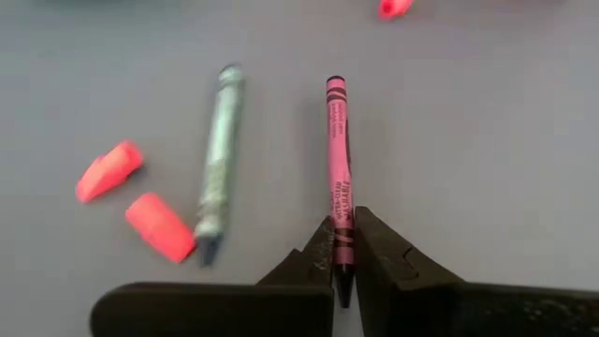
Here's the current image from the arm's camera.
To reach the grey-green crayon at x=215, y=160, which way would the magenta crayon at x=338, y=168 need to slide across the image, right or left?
Left.
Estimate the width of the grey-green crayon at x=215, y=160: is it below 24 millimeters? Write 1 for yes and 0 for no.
1
